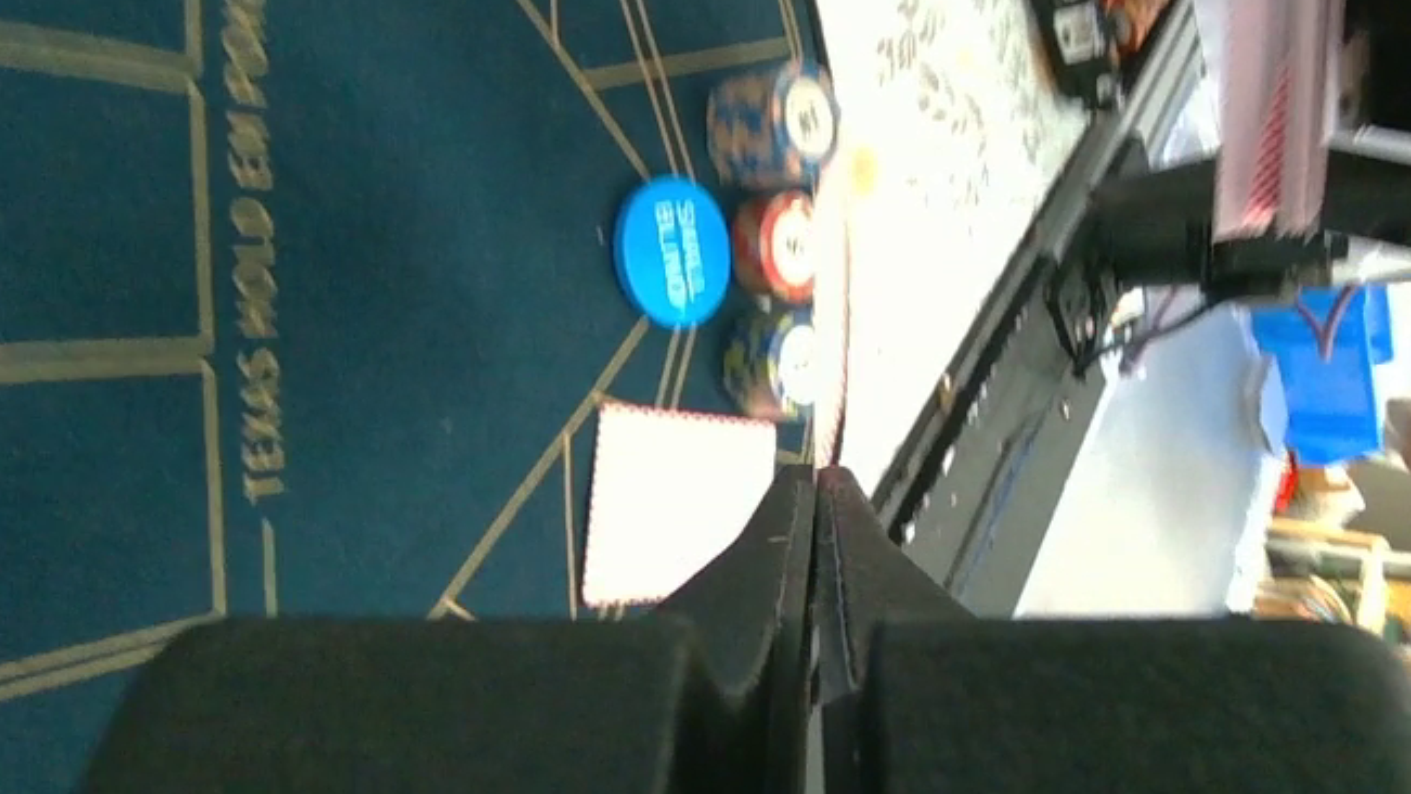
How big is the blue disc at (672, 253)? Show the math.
Real size ≈ 5.1 cm
Opposite edges: (663, 176), (681, 325)
Size in the image = sqrt((681 - 663)^2 + (325 - 176)^2) = 150 px
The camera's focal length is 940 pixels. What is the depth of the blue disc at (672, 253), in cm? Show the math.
Depth = focal length * real size / size in the image = 940 * 5.1 / 150 = 32.0 cm
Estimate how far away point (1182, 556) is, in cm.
79.7
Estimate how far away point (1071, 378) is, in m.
0.605
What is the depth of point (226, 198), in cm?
21.4
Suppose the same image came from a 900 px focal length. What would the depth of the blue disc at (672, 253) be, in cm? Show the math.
Depth = focal length * real size / size in the image = 900 * 5.1 / 150 = 30.6 cm
